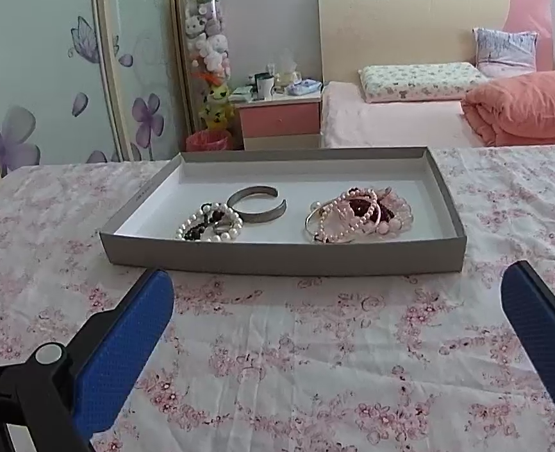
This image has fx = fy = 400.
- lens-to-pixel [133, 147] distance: 1791 mm
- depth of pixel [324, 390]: 230 mm
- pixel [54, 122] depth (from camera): 1244 mm
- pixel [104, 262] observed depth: 373 mm
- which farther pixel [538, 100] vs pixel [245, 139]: pixel [245, 139]
